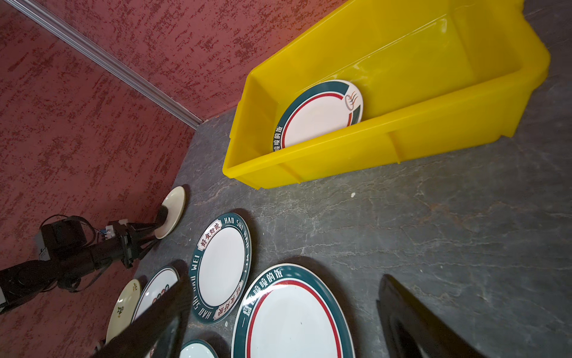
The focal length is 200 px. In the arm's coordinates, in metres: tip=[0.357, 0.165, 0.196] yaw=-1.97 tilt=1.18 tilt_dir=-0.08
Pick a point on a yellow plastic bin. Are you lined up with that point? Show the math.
Yellow plastic bin: pixel (445, 63)
Spot straight below the gripper: (387, 310)
Gap right in the picture ≈ 0.154 m
Gap up in the picture ≈ 0.263 m
Picture right, in the arm's axes = (cos(yaw), sin(yaw)) = (cos(-1.97), sin(-1.97)) = (-0.389, -0.921)
Picture up, in the arm's axes = (-sin(yaw), cos(yaw)) = (0.921, -0.389)
Move = gap right × picture right + gap up × picture up = 0.154 × (-0.389, -0.921) + 0.263 × (0.921, -0.389) = (0.182, -0.244) m
New position = tip + move = (0.357, 0.165) + (0.182, -0.244) = (0.539, -0.079) m
Distance to move = √(0.182² + (-0.244)²) = 0.304 m
Lined up (within 0.02 m)? 0.304 ≥ 0.02, so no
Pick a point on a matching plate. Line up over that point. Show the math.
Matching plate: pixel (219, 269)
Spot straight below the gripper: (387, 310)
Gap right in the picture ≈ -0.288 m
Gap up in the picture ≈ 0.071 m
Picture right, in the arm's axes = (cos(yaw), sin(yaw)) = (cos(-1.97), sin(-1.97)) = (-0.389, -0.921)
Picture up, in the arm's axes = (-sin(yaw), cos(yaw)) = (0.921, -0.389)
Move = gap right × picture right + gap up × picture up = -0.288 × (-0.389, -0.921) + 0.071 × (0.921, -0.389) = (0.177, 0.238) m
New position = tip + move = (0.357, 0.165) + (0.177, 0.238) = (0.534, 0.403) m
Distance to move = √(0.177² + 0.238²) = 0.297 m
Lined up already (within 0.02 m)? 0.297 ≥ 0.02, so no
